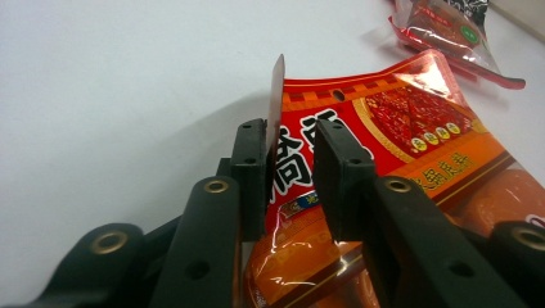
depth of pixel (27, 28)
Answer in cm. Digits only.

13

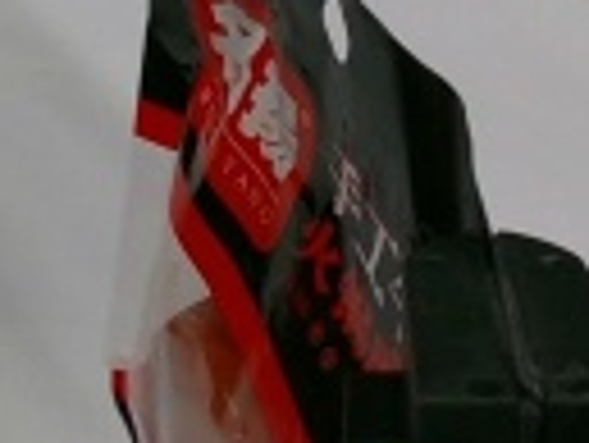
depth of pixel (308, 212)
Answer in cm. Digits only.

13

